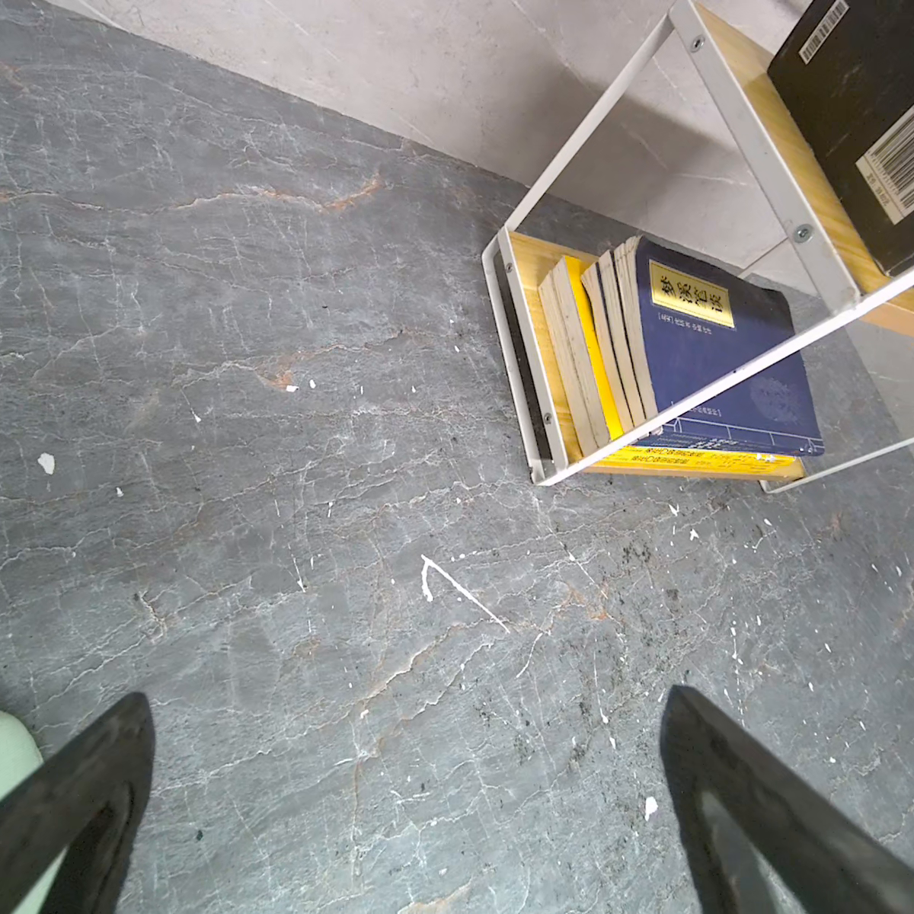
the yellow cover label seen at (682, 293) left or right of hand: Right
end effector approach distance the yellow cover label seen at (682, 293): 30.4 centimeters
